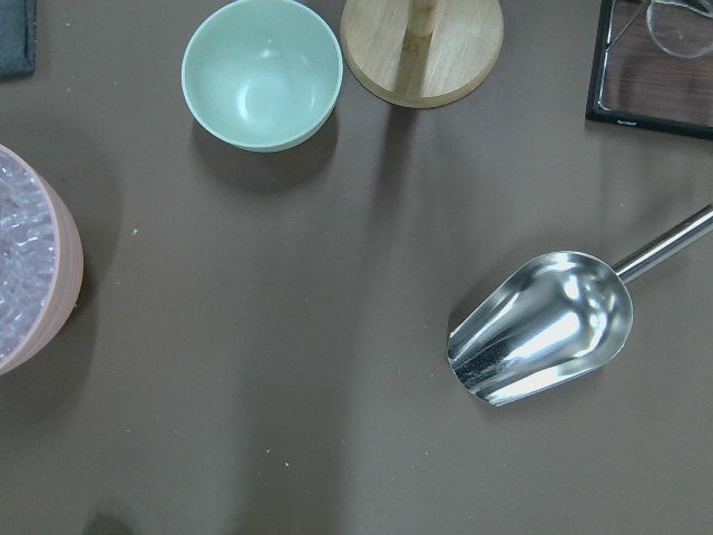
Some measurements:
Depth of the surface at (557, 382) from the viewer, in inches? 16.2 inches
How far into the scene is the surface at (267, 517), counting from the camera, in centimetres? 43.0 centimetres
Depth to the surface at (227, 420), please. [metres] 0.442 metres
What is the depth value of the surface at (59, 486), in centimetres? 44.0 centimetres
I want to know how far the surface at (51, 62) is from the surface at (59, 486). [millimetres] 392 millimetres
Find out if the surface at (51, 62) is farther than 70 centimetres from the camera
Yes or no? no
